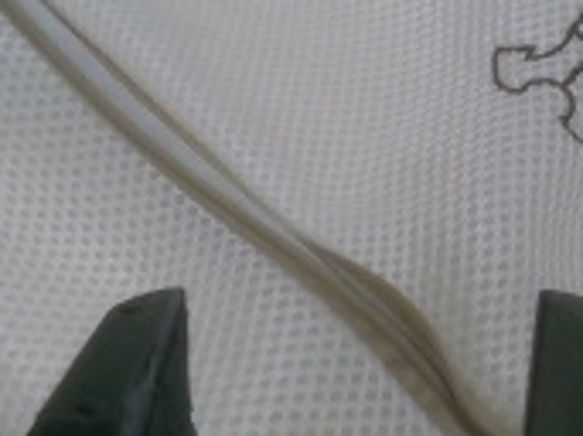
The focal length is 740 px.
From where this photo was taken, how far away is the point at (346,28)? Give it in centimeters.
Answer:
Close to 23.6 cm.
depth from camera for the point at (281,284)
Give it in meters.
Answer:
0.183 m, roughly.
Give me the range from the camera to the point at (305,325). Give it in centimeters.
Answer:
It's about 17.6 cm away.
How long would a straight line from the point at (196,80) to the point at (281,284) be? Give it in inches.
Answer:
I'd say 2.7 in.
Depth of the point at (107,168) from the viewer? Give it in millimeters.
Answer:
Depth: 201 mm.
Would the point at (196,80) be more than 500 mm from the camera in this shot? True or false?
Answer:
false
